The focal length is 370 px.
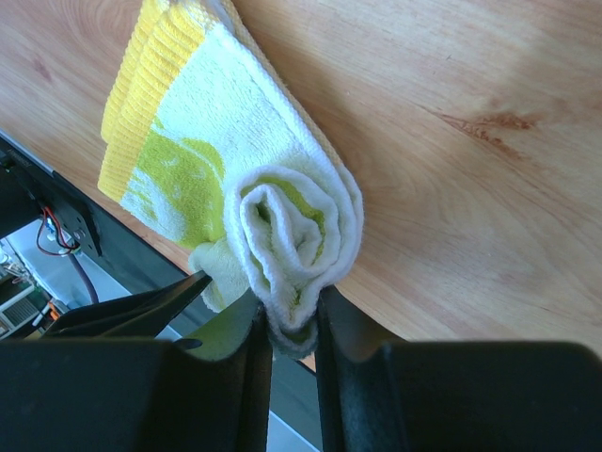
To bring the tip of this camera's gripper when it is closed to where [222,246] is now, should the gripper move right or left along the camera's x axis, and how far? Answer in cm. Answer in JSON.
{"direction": "left", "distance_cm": 3.3}

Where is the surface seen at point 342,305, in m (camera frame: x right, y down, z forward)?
(0.013, 0.022, 0.100)

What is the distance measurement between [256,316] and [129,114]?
0.11 m

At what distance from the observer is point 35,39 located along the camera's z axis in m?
0.21

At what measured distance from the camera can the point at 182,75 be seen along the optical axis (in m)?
0.13

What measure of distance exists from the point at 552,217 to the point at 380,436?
8.7 centimetres

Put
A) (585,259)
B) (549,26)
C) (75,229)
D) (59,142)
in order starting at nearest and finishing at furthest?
(549,26)
(585,259)
(59,142)
(75,229)

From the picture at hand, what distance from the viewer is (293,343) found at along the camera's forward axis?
0.11 m

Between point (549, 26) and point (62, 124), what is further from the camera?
point (62, 124)

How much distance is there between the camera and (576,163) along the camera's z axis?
3.49 inches

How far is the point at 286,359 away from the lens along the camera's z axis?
0.849ft

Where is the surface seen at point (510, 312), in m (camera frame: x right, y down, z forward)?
(0.074, 0.030, 0.125)

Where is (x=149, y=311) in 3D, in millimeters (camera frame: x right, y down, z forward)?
(-66, 39, 163)

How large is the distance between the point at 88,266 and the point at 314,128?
417 millimetres

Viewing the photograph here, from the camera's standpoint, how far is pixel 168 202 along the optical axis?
178 millimetres

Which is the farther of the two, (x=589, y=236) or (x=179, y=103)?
(x=179, y=103)

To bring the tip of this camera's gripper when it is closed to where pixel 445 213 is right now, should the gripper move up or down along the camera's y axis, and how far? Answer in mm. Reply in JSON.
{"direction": "up", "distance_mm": 24}

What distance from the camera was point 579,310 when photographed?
0.11 m

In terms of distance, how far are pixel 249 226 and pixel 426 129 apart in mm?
60

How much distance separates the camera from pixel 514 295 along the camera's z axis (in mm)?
120

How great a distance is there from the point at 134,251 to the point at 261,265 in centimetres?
24.5

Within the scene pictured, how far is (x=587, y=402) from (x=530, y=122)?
0.256 feet

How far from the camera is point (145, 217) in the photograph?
19.0cm

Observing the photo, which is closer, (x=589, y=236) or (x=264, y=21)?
(x=589, y=236)

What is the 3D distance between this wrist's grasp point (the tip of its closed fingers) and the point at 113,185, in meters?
0.10

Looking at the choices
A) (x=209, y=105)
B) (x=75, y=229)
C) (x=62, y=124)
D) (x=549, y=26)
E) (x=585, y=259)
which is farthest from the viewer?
(x=75, y=229)

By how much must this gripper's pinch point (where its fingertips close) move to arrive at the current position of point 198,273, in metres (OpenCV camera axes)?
(-0.047, 0.004, 0.031)
